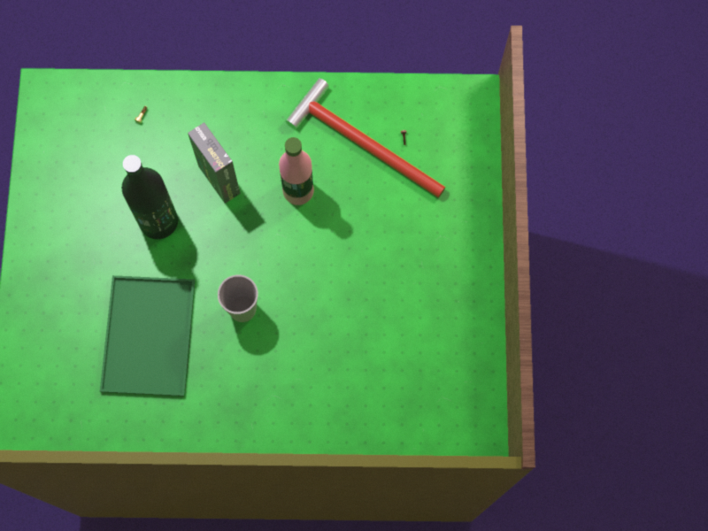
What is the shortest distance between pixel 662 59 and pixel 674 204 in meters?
0.433

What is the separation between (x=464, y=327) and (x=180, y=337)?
1.737ft

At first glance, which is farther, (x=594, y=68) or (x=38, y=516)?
(x=594, y=68)

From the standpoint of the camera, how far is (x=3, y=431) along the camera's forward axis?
2227mm

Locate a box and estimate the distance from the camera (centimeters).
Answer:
[214,162], 219.6 centimeters

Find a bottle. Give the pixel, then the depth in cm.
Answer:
(296,173), 220.7 cm

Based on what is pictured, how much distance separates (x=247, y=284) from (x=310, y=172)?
0.773ft

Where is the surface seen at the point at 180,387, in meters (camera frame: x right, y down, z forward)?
(-0.319, 0.224, 2.249)

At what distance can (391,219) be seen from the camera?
7.700ft

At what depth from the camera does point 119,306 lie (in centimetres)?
229.2

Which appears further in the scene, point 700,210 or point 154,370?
point 700,210

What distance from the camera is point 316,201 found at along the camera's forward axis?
2357 millimetres

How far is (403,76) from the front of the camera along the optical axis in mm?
2433

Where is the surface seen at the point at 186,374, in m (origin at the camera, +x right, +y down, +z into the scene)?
(-0.309, 0.202, 2.252)

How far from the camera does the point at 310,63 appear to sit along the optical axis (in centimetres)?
343.3

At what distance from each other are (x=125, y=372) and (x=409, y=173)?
65.6 cm

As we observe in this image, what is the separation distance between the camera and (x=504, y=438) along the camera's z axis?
222.8 cm

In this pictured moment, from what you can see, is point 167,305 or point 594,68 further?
point 594,68

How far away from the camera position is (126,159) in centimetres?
205.7
